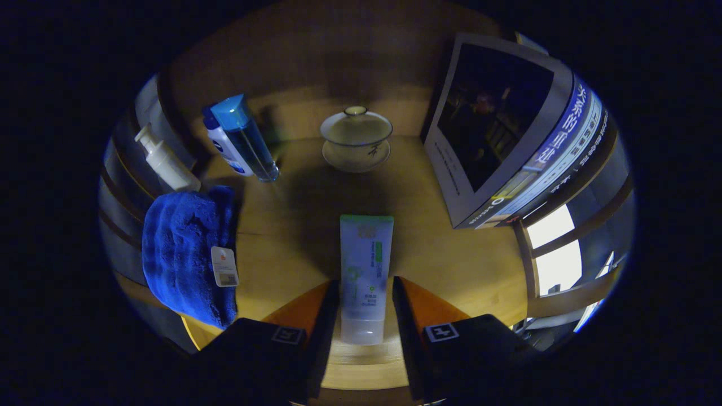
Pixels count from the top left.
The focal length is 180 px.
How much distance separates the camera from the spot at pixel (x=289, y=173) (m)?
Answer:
Depth: 0.24m.
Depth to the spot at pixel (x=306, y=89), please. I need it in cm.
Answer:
Looks like 19cm.
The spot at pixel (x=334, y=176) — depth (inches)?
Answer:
It's roughly 9in from the lens.
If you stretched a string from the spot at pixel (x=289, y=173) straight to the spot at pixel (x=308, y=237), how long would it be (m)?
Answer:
0.11m or so.
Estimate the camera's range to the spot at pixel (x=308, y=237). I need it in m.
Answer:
Its depth is about 0.19m.
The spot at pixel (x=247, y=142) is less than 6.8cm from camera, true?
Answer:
no
